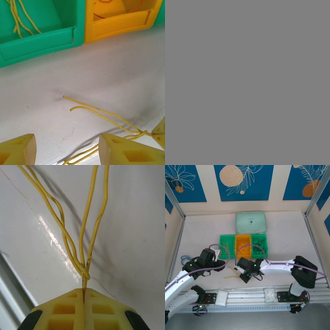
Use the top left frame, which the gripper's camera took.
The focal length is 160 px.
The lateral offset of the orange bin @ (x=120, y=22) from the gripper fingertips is 2.9 inches right.
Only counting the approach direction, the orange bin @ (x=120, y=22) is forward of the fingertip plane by 6.4 inches.
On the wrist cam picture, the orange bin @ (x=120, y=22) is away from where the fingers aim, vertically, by 2.2 inches up.
